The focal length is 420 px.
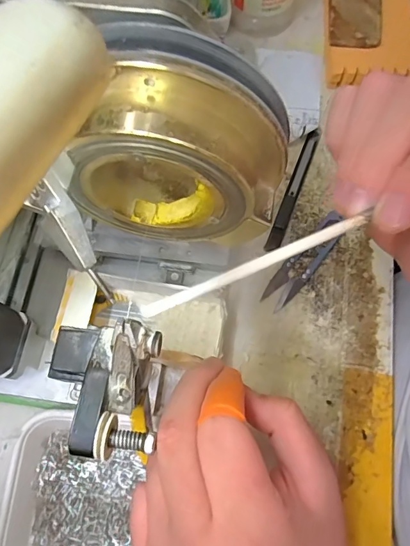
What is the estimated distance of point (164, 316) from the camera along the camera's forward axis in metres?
0.30

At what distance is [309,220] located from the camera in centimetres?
35.2

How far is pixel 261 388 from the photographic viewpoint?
30.9cm

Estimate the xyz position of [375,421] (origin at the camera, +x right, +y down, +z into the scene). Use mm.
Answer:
(121, 106, 297)

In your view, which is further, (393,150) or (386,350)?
(386,350)

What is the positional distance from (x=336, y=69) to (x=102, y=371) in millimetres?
338

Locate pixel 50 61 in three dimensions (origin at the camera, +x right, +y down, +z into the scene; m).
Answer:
(-0.027, -0.037, 0.072)

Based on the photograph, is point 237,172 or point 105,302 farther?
point 105,302

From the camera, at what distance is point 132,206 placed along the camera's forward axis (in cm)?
22.3

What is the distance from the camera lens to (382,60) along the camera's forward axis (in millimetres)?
369

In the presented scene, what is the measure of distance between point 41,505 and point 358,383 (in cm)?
23.5

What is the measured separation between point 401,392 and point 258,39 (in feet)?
1.15

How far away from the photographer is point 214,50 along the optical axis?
0.16m

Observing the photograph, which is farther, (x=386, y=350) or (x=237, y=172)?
(x=386, y=350)

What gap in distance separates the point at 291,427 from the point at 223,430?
0.05 meters

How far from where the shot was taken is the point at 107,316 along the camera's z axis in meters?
0.30

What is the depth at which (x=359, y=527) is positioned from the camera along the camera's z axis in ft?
0.90

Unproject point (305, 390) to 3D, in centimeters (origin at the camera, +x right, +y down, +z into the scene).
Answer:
(7.3, 8.6, 30.2)

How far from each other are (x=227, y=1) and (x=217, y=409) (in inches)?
15.37

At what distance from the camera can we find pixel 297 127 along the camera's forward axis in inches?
15.02

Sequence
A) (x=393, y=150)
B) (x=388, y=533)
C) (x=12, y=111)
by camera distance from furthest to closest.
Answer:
(x=388, y=533) > (x=393, y=150) > (x=12, y=111)

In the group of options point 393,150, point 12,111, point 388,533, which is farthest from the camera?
point 388,533

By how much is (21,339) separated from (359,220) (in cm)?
21.4
